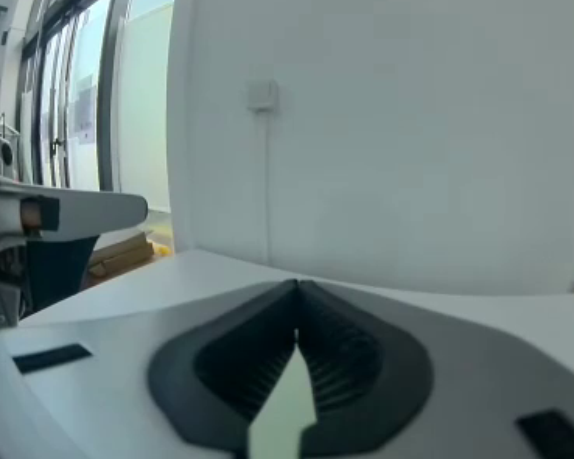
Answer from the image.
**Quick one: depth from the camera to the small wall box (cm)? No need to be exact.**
57

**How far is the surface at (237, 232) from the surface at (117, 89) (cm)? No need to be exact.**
139

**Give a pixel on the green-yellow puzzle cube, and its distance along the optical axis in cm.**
No green-yellow puzzle cube visible

